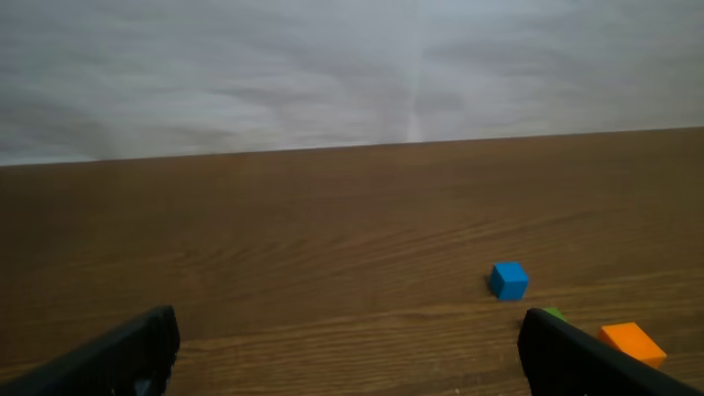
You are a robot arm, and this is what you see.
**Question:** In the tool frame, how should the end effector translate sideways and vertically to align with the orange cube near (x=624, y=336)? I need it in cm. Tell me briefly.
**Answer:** You'd move 18.2 centimeters to the right and 11.5 centimeters down.

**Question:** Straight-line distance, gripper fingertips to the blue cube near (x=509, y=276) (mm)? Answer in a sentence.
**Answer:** The blue cube near (x=509, y=276) sits 315 millimeters from the gripper's fingertips.

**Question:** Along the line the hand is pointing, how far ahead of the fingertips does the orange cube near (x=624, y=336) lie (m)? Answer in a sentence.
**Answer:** Along the tool axis, the orange cube near (x=624, y=336) sits beyond the tool tip by 0.114 meters.

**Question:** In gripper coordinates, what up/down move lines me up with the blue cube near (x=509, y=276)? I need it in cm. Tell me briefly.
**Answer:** Go 15.7 centimeters down.

